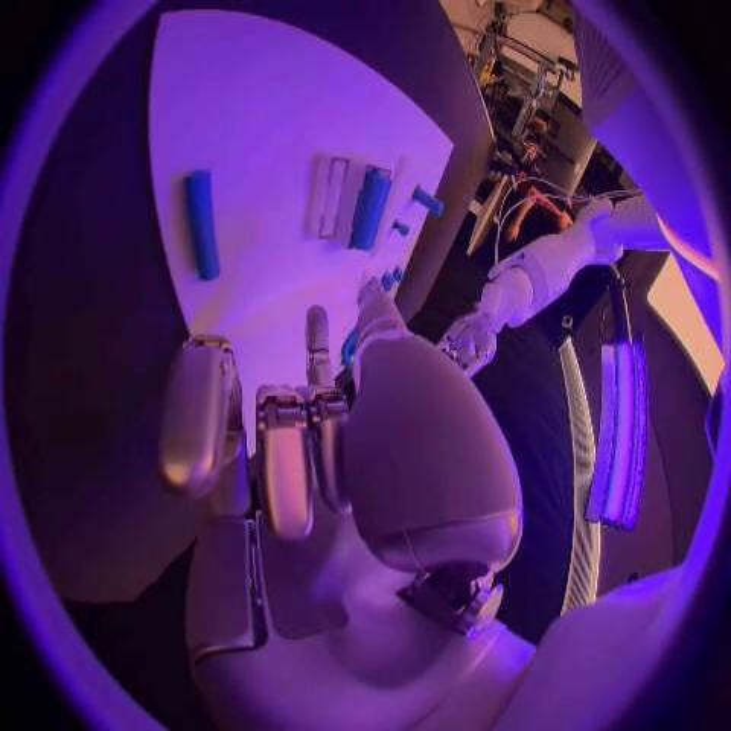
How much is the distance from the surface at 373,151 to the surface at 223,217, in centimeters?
Somewhere around 14.0 centimeters.
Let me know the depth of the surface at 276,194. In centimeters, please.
It's about 11.3 centimeters away.
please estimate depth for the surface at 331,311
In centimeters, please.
The surface at 331,311 sits about 25.6 centimeters away.
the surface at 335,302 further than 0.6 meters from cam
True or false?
False
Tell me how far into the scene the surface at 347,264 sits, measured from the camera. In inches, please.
9.0 inches, roughly.
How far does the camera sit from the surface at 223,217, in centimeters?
Somewhere near 9.3 centimeters.
